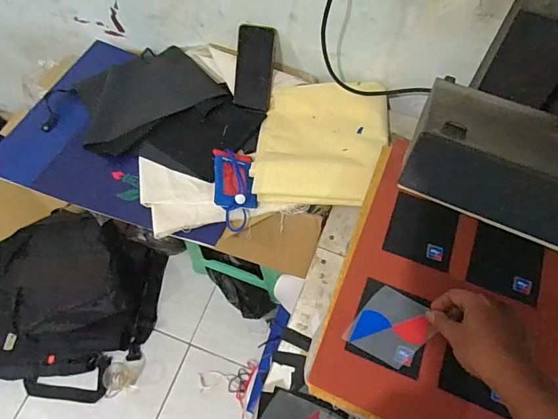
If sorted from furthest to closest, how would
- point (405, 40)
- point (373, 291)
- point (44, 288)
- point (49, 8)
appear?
point (44, 288) → point (49, 8) → point (405, 40) → point (373, 291)

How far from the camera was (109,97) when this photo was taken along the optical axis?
87.0 cm

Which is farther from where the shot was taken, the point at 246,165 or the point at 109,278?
the point at 109,278

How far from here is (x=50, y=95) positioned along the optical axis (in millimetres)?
858

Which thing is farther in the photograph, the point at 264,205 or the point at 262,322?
the point at 262,322

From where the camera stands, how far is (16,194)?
4.450 ft

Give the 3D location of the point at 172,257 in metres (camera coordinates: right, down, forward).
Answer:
(-0.369, 0.168, 1.377)

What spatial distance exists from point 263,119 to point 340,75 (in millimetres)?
183

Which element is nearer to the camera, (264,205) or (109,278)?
(264,205)

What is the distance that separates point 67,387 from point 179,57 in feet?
3.274

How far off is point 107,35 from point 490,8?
0.833 meters

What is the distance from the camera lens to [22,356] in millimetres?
1181

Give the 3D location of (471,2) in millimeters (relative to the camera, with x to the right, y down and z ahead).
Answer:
(293, -317, 605)

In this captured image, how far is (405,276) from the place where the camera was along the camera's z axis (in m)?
0.526

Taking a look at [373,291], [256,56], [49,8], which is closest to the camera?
[373,291]

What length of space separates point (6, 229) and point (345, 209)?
1.205m

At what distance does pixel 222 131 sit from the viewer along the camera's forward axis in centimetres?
81.2

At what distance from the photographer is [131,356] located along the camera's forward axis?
120.4cm

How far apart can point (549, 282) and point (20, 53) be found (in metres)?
1.434

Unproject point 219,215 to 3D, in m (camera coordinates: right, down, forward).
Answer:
(-0.103, 0.010, 0.688)

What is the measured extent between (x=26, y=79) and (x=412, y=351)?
986 mm

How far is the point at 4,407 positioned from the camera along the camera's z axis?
45.80 inches

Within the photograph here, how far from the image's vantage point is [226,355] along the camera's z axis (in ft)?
3.942
